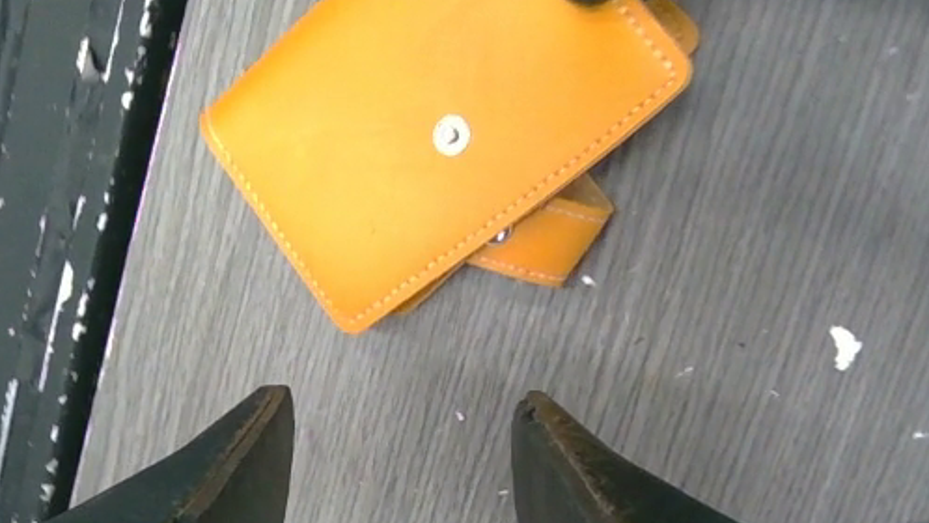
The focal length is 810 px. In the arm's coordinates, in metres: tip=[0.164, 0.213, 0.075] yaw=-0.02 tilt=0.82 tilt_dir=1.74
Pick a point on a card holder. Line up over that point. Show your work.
Card holder: pixel (413, 131)
Where the gripper would land: (448, 361)
Gap right in the picture ≈ -0.004 m
Gap up in the picture ≈ 0.057 m
Picture right, in the arm's axes = (cos(yaw), sin(yaw)) = (cos(-0.02), sin(-0.02)) = (1.000, -0.020)
Picture up, in the arm's axes = (-sin(yaw), cos(yaw)) = (0.020, 1.000)
Move = gap right * picture right + gap up * picture up = -0.004 * (1.000, -0.020) + 0.057 * (0.020, 1.000) = (-0.003, 0.057) m
New position = tip + move = (0.164, 0.213) + (-0.003, 0.057) = (0.161, 0.270) m
Distance to move = sqrt((-0.003)^2 + 0.057^2) = 0.057 m
Already lined up (within 0.02 m)? 0.057 >= 0.02, so no
